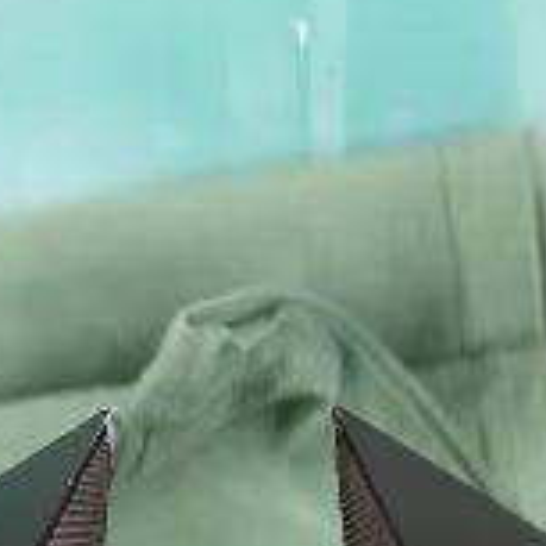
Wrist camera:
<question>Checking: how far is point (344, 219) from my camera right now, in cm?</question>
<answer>27.4 cm</answer>
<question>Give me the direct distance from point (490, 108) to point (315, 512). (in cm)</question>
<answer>13.9 cm</answer>
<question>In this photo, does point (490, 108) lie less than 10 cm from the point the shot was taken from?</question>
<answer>no</answer>
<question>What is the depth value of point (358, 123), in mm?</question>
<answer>275 mm</answer>
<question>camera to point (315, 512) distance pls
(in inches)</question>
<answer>10.5 in</answer>
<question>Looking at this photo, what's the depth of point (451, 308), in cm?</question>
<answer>27.1 cm</answer>
